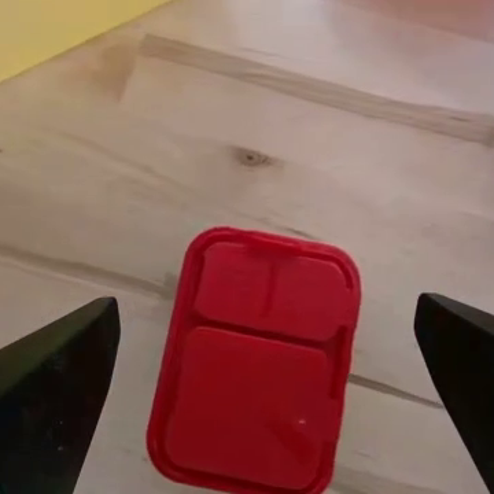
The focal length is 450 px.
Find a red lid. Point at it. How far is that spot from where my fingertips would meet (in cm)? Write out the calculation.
Where the fingertips would meet: pixel (280, 320), depth ≈ 10.9 cm
Red lid: pixel (246, 416), depth ≈ 11.0 cm
Ahead = object depth - fingertip depth = 11.0 - 10.9 = 0.1 cm
Right of the fingertips ≈ -0.8 cm
Down from the fingertips ≈ 2.4 cm
Total distance = √(ahead² + right² + down²) = √(0.1² + (-0.8)² + 2.4²) = 2.5 cm
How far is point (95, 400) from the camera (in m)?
0.092
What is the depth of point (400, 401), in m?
0.188
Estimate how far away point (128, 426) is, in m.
0.186
